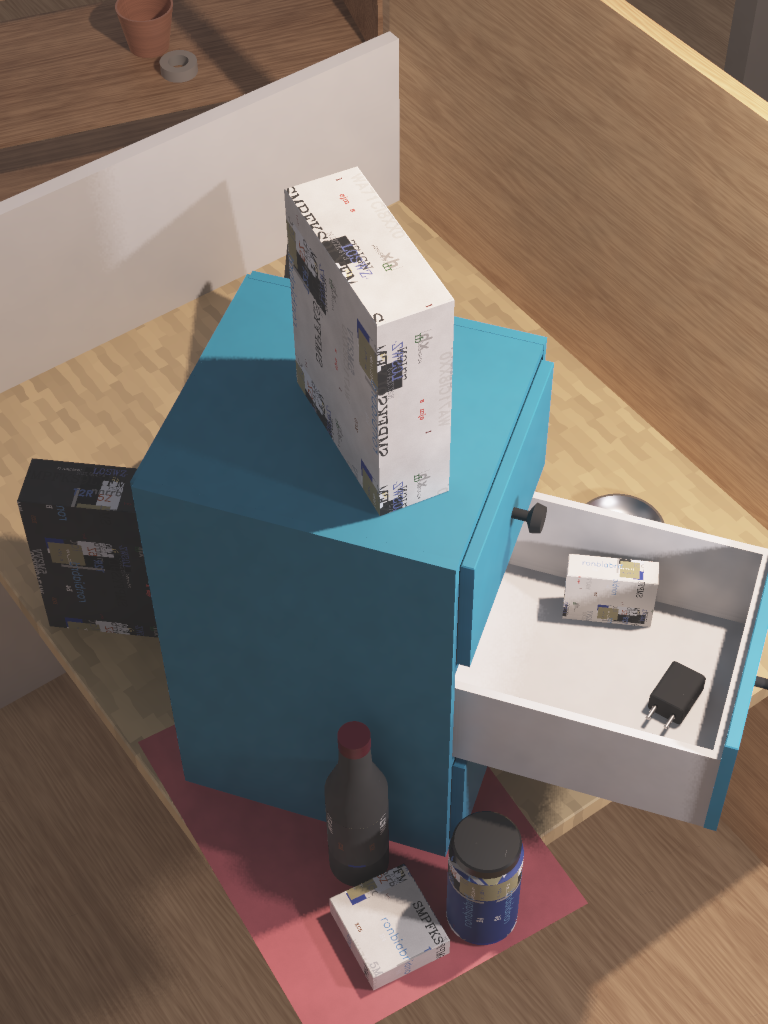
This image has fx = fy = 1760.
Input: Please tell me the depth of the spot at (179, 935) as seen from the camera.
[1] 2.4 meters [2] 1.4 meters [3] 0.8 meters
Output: [1]
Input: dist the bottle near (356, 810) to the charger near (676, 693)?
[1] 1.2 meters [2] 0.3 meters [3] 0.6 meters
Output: [2]
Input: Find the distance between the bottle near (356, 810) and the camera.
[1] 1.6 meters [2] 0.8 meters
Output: [1]
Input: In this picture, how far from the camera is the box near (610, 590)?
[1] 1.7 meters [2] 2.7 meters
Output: [1]
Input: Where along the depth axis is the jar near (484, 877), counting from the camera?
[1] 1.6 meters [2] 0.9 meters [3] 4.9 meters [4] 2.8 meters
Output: [1]
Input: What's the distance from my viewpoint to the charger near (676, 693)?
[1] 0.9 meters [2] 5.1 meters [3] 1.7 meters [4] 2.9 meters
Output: [3]
